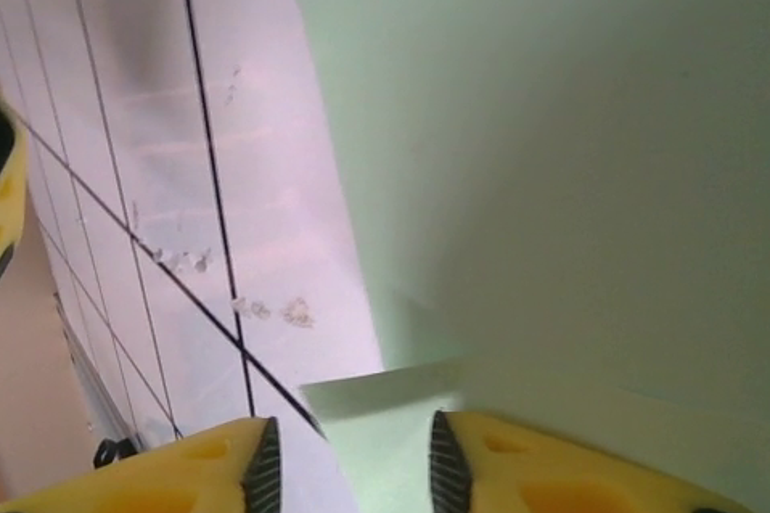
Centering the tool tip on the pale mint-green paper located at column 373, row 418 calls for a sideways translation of 0.4 cm right.
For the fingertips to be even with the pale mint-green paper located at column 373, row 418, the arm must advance 2.2 cm.
